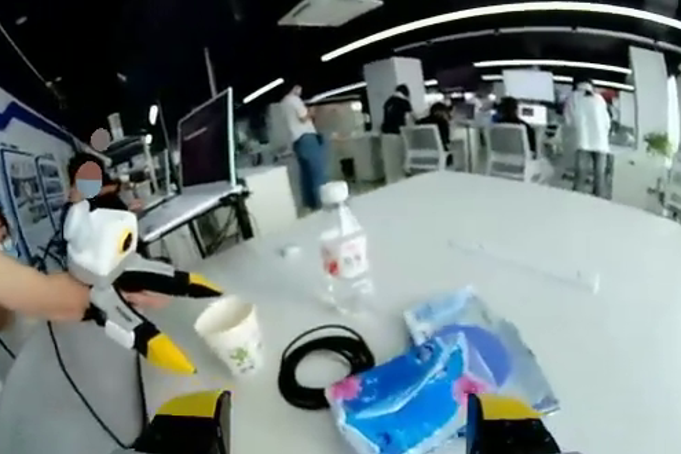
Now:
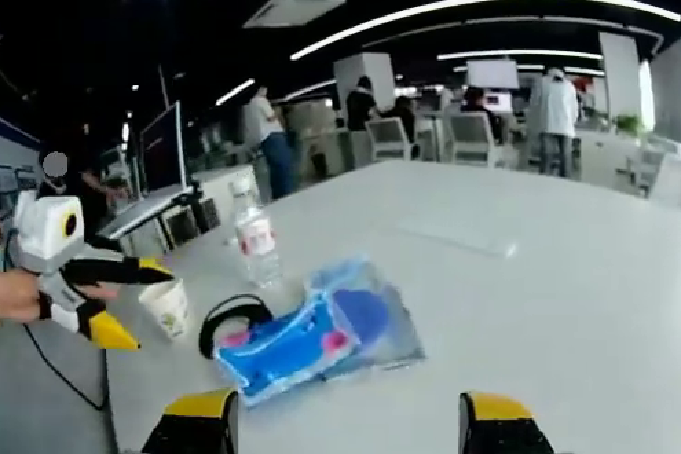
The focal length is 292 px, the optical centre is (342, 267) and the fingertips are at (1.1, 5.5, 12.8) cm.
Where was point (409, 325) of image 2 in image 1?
[536, 369]
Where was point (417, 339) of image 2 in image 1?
[547, 384]
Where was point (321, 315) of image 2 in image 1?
[453, 361]
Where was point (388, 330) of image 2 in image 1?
[515, 375]
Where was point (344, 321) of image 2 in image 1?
[482, 368]
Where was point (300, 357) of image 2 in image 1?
[434, 413]
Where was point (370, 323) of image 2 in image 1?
[496, 368]
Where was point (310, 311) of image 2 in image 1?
[446, 357]
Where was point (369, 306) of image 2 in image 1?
[489, 346]
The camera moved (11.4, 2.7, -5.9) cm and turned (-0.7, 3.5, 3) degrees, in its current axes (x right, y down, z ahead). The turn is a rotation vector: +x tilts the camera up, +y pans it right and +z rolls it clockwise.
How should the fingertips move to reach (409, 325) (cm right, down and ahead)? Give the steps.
Match in image 1: (536, 369)
Lens distortion: too large to triangulate
Depth by eye ≈ 30.9 cm
Right of the camera ≈ 7.3 cm
Down from the camera ≈ 6.4 cm
Offset = (right, down, depth) - fingertips = (7.3, 6.4, 30.9) - (1.1, 5.5, 12.8) = (6.2, 0.9, 18.1) cm
Between the fingers? no
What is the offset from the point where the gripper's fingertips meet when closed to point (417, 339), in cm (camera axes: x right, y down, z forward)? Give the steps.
Match in image 1: (547, 384)
Lens distortion: too large to triangulate
Depth by eye ≈ 29.0 cm
Right of the camera ≈ 7.8 cm
Down from the camera ≈ 7.5 cm
Offset = (right, down, depth) - fingertips = (7.8, 7.5, 29.0) - (1.1, 5.5, 12.8) = (6.7, 2.0, 16.2) cm
Between the fingers? no
